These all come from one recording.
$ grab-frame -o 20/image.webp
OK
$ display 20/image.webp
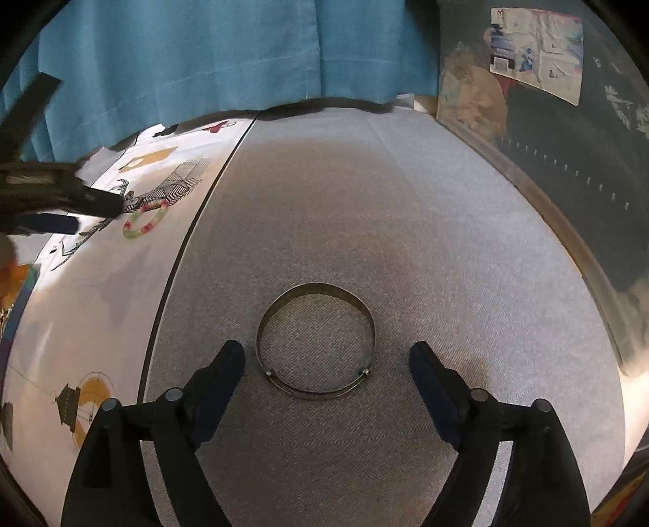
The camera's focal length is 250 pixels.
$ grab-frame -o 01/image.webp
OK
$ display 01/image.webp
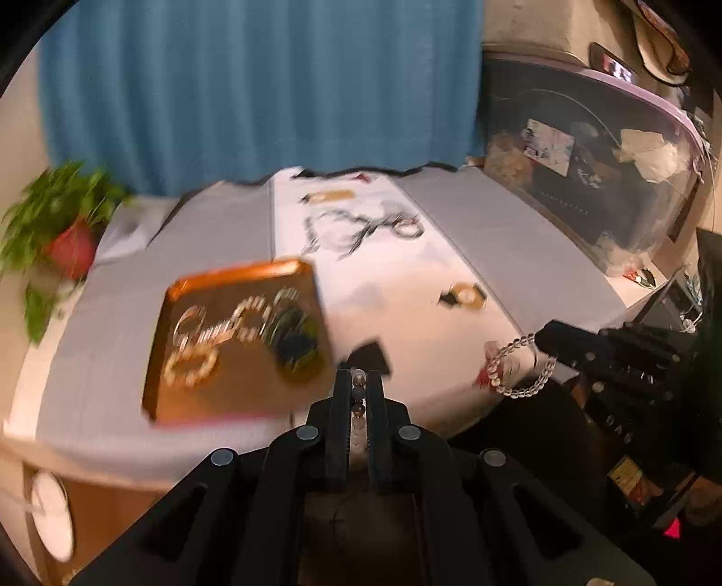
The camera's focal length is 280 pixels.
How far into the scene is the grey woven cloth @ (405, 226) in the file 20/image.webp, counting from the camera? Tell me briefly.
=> It's roughly 18.0 centimetres from the lens.
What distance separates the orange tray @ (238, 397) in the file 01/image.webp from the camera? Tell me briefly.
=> Close to 28.4 centimetres.
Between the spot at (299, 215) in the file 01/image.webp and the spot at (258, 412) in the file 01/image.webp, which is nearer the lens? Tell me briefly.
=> The spot at (258, 412) in the file 01/image.webp, it seems.
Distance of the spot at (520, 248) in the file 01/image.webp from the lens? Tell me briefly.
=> 49.2 centimetres from the camera.
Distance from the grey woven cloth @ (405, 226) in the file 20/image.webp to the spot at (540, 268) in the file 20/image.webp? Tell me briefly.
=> I'd say 12.6 centimetres.
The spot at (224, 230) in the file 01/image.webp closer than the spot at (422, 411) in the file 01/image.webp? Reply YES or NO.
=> NO
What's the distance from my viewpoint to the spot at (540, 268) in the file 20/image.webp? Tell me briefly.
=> Around 15.1 centimetres.
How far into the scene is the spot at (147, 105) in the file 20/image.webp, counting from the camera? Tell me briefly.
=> About 35.3 centimetres.
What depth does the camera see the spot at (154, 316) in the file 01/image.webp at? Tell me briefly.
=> Estimated at 36.0 centimetres.
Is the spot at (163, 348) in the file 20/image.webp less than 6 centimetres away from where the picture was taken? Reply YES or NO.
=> NO
